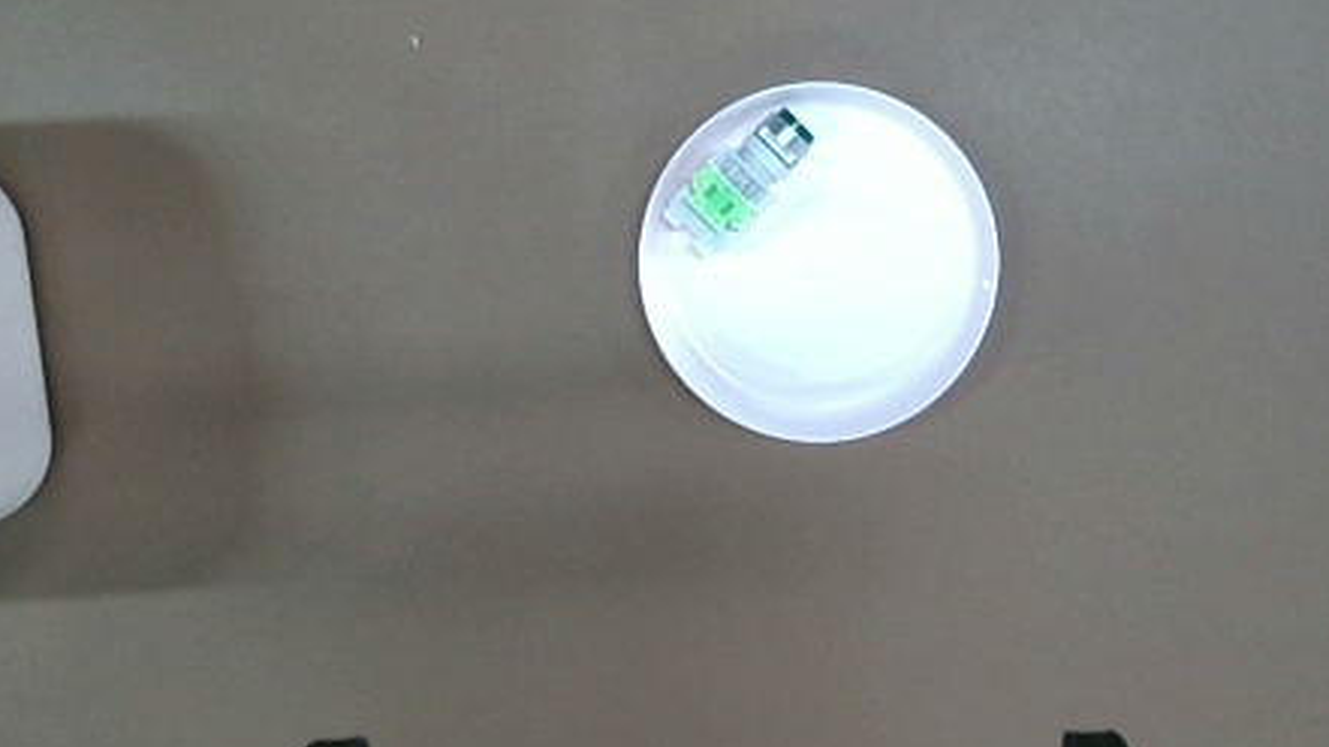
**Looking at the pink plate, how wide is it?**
roughly 7.3 inches

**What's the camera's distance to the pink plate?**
roughly 24.2 inches

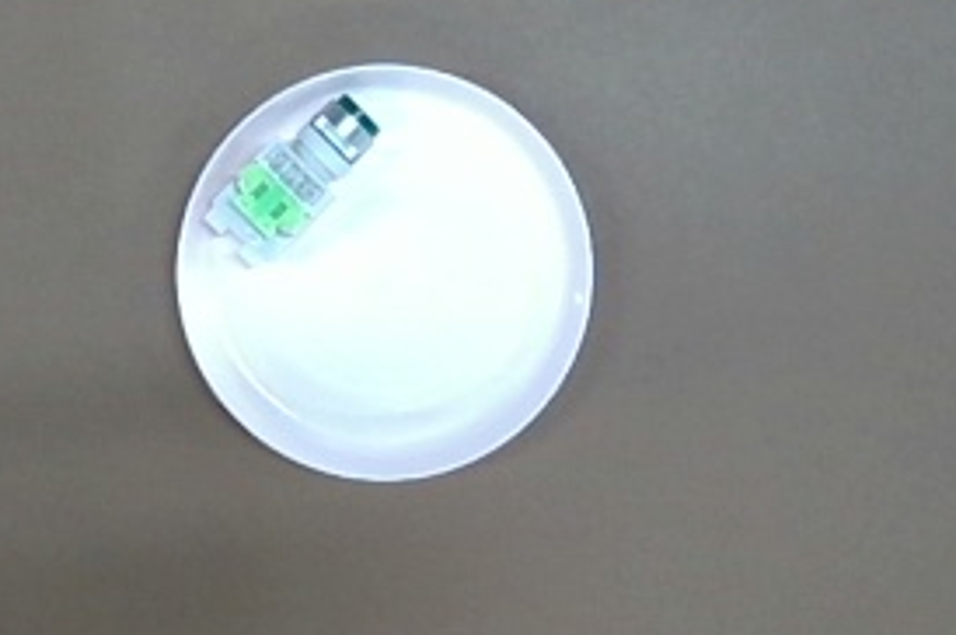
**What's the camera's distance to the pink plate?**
roughly 24.2 inches

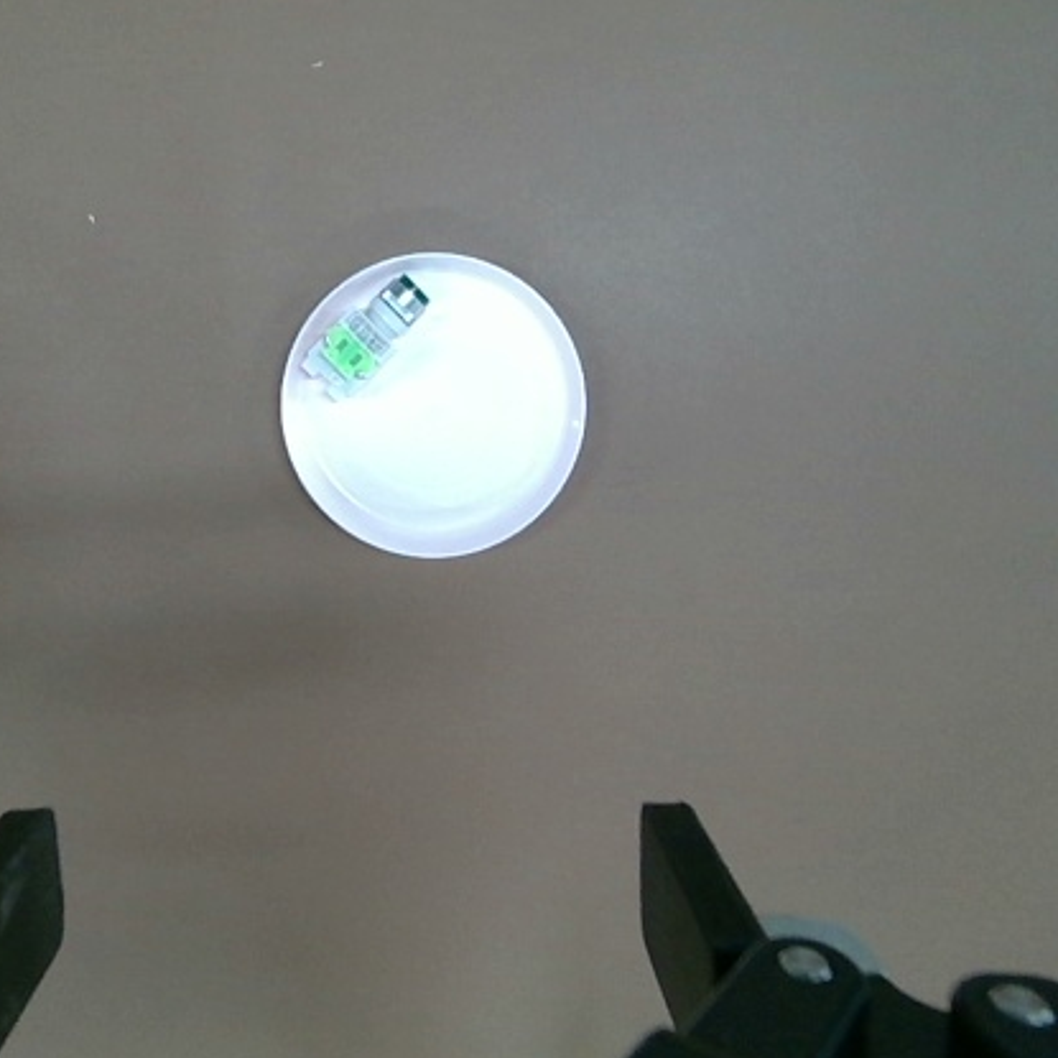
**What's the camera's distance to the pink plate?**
roughly 24.2 inches

